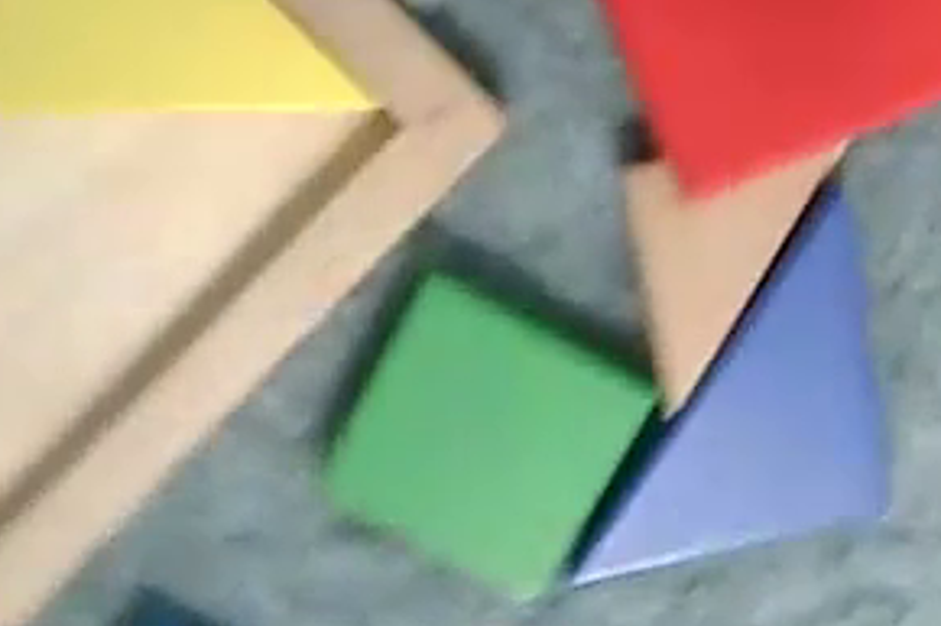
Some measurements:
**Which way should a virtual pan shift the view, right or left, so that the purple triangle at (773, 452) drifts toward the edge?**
Left.

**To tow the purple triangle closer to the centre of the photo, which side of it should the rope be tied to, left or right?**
Left.

